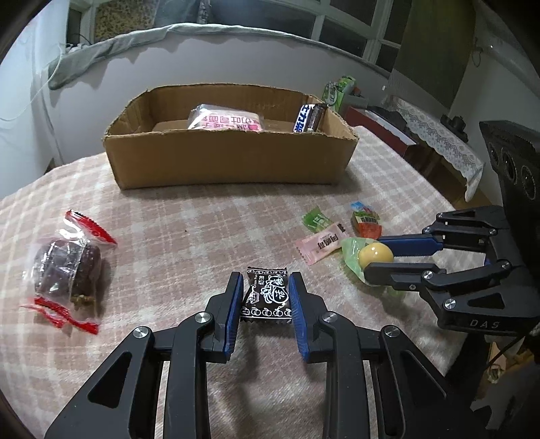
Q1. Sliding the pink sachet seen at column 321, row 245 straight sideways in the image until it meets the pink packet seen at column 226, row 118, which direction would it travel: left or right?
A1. left

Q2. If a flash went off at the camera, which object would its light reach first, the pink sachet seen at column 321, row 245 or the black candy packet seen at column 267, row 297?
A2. the black candy packet

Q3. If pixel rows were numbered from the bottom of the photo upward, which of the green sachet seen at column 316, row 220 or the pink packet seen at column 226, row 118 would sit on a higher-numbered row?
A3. the pink packet

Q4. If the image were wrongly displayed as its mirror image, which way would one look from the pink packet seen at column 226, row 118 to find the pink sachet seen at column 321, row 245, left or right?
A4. left

